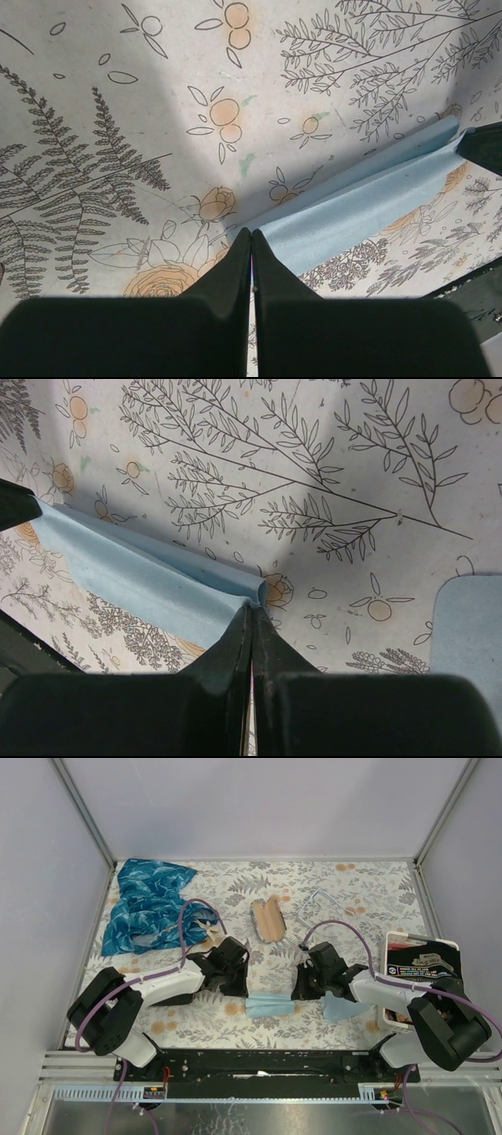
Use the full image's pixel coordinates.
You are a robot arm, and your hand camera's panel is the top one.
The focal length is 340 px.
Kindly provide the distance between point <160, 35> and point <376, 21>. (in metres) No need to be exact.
0.09
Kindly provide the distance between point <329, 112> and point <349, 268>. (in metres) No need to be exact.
0.11
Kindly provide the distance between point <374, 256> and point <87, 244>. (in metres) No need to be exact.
0.17
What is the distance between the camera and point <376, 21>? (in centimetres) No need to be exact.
15
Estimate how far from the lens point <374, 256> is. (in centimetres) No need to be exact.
22
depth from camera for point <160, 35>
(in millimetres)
121
